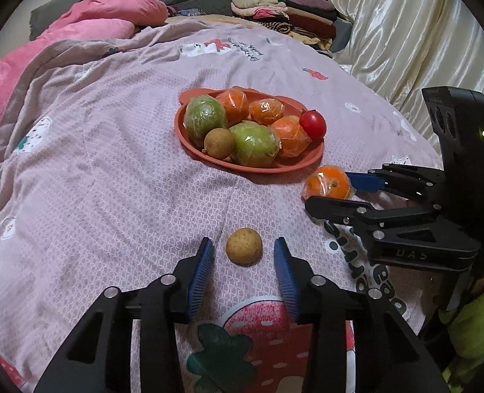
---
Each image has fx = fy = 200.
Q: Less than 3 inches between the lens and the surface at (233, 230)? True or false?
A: false
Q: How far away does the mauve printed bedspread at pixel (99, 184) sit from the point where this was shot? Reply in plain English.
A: About 5.1 inches.
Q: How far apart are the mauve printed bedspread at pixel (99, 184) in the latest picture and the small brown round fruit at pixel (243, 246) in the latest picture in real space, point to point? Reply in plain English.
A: Roughly 5.0 inches.
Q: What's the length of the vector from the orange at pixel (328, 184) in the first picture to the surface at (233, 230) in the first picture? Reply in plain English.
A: 3.3 inches or so.
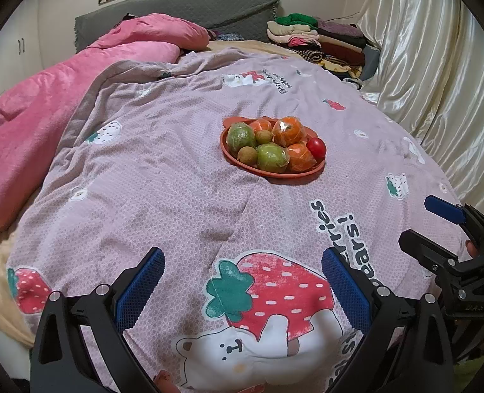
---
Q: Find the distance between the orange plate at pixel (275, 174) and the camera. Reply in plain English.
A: 9.3 inches, roughly.
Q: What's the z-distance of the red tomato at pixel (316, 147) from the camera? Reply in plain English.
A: It's about 10.1 inches away.
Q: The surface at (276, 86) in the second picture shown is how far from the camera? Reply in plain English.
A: 18.8 inches from the camera.
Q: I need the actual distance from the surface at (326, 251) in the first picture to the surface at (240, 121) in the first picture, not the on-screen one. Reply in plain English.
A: ~6.2 inches
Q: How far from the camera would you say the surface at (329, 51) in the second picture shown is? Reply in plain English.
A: It's roughly 49.6 inches from the lens.
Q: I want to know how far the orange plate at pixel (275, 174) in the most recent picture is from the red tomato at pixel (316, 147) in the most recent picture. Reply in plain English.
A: Estimated: 3.1 inches.
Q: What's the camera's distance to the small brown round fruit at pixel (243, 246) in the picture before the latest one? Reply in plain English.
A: 4.8 inches, roughly.
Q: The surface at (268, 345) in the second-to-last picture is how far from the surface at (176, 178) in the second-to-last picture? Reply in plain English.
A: Looks like 5.4 inches.
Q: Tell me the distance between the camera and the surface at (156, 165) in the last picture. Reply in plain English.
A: I'd say 9.4 inches.
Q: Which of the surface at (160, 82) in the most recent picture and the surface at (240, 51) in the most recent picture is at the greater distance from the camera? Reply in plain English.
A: My answer is the surface at (240, 51) in the most recent picture.
